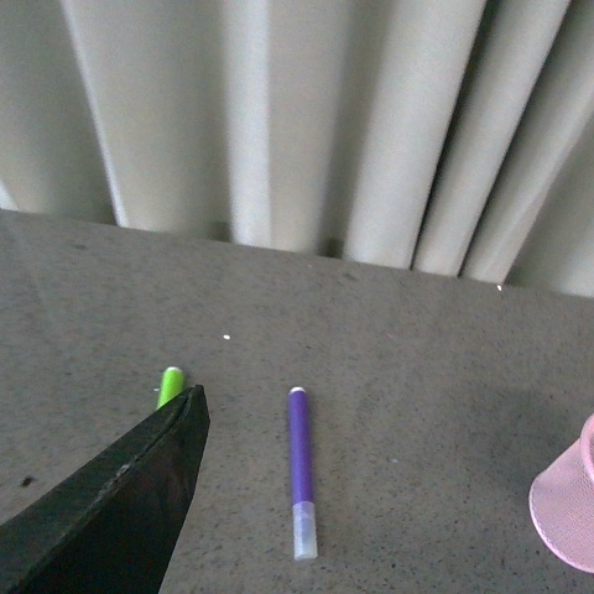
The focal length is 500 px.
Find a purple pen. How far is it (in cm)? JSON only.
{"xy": [303, 516], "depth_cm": 34.4}
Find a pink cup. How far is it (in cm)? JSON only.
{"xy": [562, 501], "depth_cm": 34.3}
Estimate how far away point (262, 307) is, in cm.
49.2
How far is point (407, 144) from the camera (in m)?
0.45
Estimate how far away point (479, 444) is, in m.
0.42
